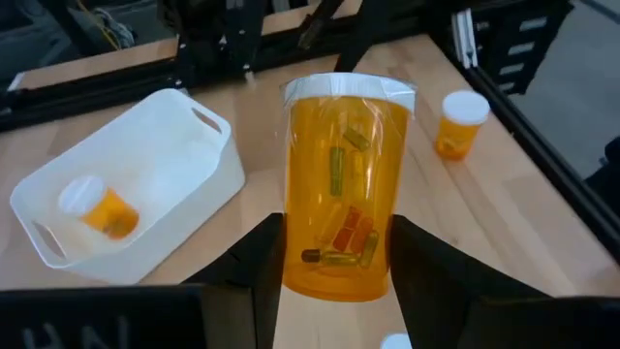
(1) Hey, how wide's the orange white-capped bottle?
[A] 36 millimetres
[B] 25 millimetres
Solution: A
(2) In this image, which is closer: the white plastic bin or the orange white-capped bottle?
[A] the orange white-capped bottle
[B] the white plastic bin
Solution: A
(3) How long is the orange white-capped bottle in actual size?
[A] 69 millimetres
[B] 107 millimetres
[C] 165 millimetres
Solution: A
